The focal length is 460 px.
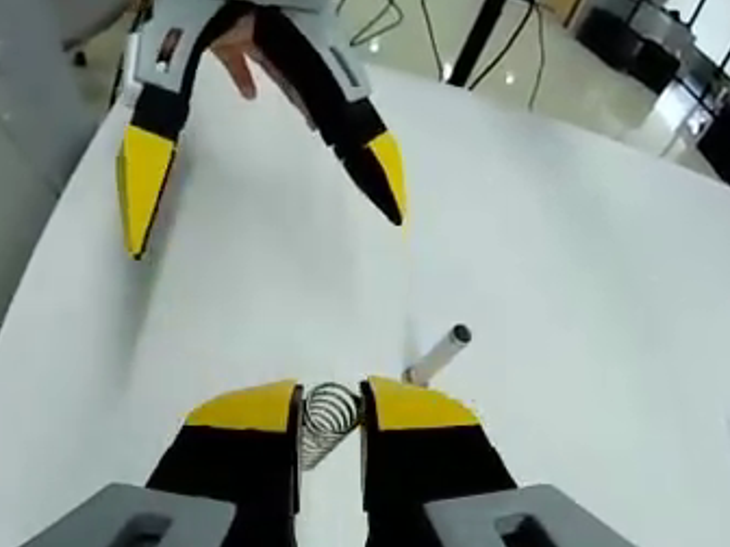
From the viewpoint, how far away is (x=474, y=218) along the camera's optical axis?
15.03 inches

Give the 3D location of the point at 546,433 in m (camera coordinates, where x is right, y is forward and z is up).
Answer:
(0.118, 0.272, -0.107)

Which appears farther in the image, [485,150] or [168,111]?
[485,150]

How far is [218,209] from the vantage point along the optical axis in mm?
295

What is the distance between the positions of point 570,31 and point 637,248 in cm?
480.9

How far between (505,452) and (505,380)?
2.00 inches

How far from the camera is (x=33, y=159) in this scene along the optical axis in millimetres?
242

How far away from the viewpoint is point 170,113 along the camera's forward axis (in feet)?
0.526

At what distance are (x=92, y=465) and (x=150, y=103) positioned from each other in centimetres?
16.7

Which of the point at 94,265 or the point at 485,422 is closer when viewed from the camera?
the point at 94,265

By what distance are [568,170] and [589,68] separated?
4095 millimetres

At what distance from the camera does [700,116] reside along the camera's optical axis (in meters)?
3.787

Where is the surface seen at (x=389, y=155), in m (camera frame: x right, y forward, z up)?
(0.014, 0.238, 0.062)

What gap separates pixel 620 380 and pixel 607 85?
4126 mm

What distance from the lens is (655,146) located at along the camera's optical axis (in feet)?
9.856

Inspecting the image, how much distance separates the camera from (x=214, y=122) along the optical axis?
0.350 m

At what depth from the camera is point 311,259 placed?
11.75 inches

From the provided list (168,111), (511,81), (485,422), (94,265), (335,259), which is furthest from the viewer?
(511,81)

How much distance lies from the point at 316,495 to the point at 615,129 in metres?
3.424

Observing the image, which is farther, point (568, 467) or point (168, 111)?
point (568, 467)

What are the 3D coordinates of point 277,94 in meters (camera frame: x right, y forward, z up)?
(-0.082, 0.403, 0.167)

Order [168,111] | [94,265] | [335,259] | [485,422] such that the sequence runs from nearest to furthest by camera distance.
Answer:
[168,111]
[94,265]
[485,422]
[335,259]

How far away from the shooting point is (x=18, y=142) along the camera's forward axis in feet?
0.745
